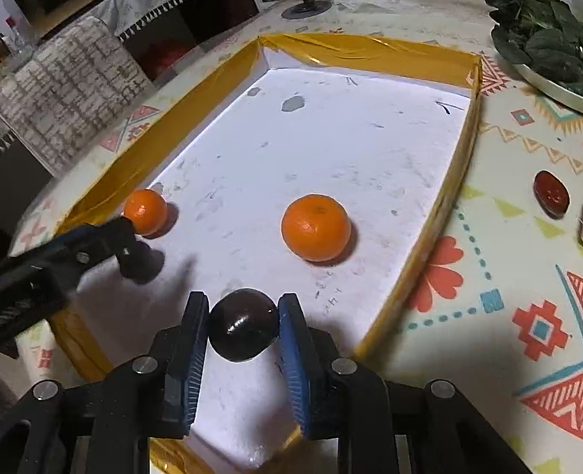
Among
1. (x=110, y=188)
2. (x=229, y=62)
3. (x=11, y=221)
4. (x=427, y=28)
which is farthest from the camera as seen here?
(x=11, y=221)

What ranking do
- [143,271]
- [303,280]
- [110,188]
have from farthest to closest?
[110,188] > [143,271] > [303,280]

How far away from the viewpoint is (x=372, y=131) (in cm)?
23.3

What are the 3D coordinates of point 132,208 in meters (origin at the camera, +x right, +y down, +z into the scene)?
(-0.111, -0.020, 0.213)

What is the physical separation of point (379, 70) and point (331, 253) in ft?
0.62

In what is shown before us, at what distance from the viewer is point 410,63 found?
23.6 centimetres

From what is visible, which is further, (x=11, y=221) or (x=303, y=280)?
(x=11, y=221)

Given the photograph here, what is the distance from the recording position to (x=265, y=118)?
10.87 inches

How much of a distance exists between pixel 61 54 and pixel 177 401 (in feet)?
3.13

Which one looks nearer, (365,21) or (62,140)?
(365,21)

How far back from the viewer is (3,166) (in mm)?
1066

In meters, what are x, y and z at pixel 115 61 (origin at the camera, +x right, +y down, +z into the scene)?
(-0.487, -0.502, 0.749)

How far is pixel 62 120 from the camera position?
0.69 meters

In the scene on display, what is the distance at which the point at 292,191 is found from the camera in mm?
220

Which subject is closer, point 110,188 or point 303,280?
point 303,280

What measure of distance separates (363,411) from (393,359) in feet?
0.30

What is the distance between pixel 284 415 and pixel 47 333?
0.669 feet

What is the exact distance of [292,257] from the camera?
0.626 feet

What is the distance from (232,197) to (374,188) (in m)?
0.10

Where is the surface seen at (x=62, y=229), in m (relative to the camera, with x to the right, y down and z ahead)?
(-0.174, -0.003, 0.210)

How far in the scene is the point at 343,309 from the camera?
0.543 ft

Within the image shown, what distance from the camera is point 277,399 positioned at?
0.482 ft

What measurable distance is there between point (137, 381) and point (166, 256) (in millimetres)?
156
